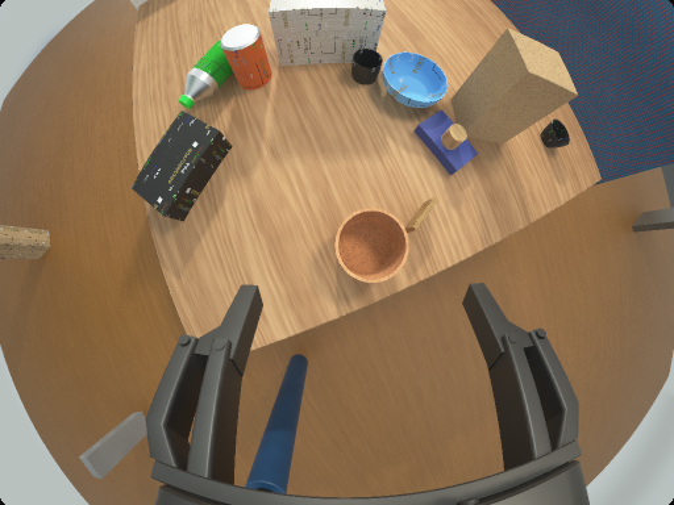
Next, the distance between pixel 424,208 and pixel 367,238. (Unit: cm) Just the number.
9.9
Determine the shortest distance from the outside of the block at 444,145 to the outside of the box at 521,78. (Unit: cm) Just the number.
1.0
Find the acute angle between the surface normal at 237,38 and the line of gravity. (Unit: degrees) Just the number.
1
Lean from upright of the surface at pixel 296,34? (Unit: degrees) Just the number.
0
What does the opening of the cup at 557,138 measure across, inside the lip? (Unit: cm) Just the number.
6.0
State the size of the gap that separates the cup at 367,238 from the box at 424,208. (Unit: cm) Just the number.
2.2
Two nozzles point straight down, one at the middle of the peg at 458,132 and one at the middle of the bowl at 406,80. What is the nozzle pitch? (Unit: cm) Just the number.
12.8
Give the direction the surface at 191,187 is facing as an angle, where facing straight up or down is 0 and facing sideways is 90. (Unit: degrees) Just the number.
90
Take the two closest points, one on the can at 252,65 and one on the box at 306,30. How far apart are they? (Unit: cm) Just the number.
2.1
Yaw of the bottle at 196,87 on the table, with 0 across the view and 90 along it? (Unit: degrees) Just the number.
59
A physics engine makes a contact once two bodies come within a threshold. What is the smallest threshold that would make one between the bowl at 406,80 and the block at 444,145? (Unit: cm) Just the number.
1.6
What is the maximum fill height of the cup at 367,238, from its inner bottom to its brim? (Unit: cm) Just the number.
6.9
